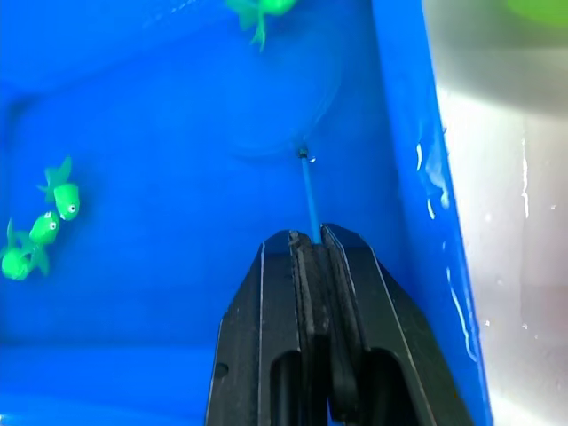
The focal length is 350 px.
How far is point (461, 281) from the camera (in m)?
0.074
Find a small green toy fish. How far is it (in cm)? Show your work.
Position in the image: (44, 231)
Edges: (39, 243), (53, 212)
Size in the image = √((53 - 39)² + (243 - 212)²) = 34 px
True size ≈ 1.9 cm
Distance from the camera = focal length × true size / size in the image = 350 × 1.9 / 34 = 19.6 cm
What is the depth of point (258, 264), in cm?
7.3
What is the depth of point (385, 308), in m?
0.062
